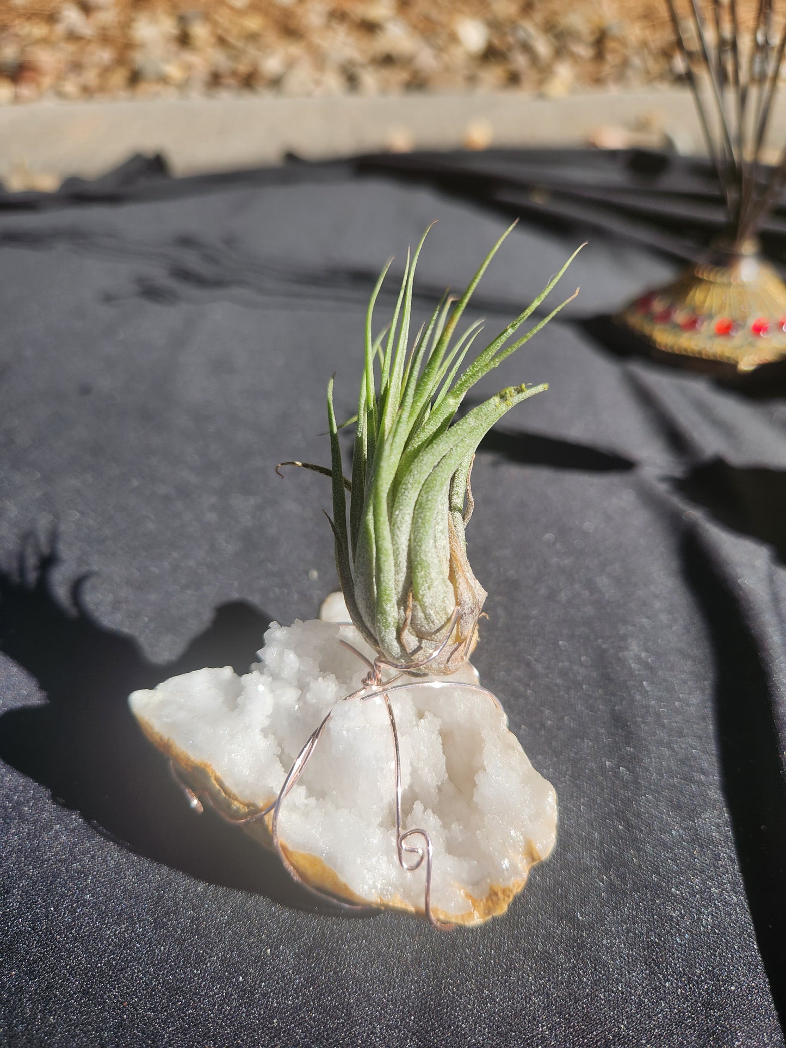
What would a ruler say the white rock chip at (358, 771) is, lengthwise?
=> about 8.1 cm
